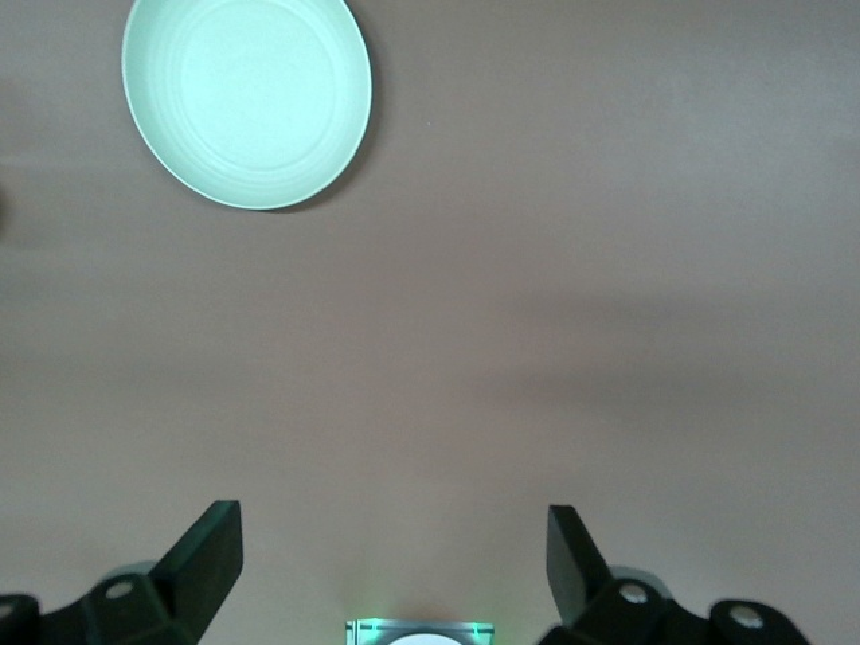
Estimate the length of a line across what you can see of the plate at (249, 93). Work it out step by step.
Actual size ≈ 22.6 cm
Edge pixels: (129, 104), (370, 104)
Size in pixels = 370 - 129 = 241 px
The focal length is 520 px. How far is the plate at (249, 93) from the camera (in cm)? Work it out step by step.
Distance from the camera = focal length * actual size / size in pixels = 520 * 22.6 / 241 = 48.8 cm
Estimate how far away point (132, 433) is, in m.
0.60
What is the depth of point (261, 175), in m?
0.52
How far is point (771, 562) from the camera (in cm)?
63.6
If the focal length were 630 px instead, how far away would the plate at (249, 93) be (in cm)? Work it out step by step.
Distance from the camera = focal length * actual size / size in pixels = 630 * 22.6 / 241 = 59.1 cm
